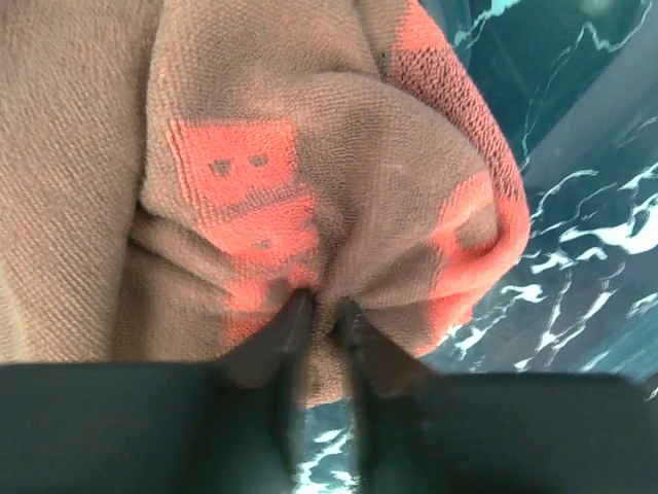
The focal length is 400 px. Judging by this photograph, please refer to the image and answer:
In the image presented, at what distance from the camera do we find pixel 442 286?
137 mm

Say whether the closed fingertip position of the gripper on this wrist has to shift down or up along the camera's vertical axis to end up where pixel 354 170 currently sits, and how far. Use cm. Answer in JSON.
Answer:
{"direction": "up", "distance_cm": 4.4}

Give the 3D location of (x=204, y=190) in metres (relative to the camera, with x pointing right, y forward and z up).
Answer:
(-0.037, 0.116, 0.017)

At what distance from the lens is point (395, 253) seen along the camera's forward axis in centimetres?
13.1

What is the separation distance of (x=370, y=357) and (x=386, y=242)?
0.052 meters

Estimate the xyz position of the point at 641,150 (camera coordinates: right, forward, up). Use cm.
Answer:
(13.8, 17.6, 4.4)

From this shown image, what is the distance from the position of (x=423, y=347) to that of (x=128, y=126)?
0.383 ft

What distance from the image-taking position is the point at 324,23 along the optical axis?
0.384 feet

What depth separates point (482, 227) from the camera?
0.137 metres

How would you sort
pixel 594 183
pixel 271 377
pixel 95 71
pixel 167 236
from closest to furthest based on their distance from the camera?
pixel 271 377 → pixel 95 71 → pixel 167 236 → pixel 594 183

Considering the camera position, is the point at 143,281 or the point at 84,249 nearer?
the point at 84,249

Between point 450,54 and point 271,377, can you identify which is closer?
point 271,377

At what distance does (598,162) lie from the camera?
0.581 feet

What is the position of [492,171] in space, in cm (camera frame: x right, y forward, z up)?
(5.5, 13.5, 2.7)

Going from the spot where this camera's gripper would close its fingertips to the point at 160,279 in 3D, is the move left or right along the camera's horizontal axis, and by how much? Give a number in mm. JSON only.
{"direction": "left", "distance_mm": 53}

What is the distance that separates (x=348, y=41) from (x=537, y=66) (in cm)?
8.7

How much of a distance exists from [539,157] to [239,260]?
0.451 ft

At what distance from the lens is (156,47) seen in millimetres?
104

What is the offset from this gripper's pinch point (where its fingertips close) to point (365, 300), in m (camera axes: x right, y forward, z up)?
(0.014, -0.012, 0.003)

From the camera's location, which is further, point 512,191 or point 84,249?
point 512,191

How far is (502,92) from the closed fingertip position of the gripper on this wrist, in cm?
11.2

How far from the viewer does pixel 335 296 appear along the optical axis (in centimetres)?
13.5

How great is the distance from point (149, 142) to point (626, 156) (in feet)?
0.637

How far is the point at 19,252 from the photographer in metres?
0.098

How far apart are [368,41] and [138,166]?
8.1cm

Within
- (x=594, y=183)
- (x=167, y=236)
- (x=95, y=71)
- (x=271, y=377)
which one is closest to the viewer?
(x=271, y=377)

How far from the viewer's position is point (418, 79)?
0.130m
